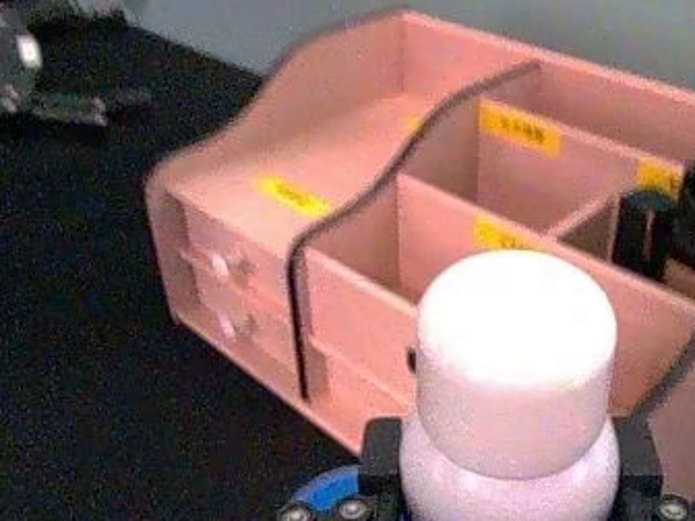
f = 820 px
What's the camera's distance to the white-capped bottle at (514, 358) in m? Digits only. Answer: 0.123
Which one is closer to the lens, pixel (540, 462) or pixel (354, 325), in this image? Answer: pixel (540, 462)
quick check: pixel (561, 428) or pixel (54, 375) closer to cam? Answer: pixel (561, 428)
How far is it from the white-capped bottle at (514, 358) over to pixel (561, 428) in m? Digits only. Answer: 0.015
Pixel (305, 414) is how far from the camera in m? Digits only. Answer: 0.405
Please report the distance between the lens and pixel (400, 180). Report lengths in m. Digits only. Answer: 0.380
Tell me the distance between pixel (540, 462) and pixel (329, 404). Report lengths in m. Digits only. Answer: 0.275
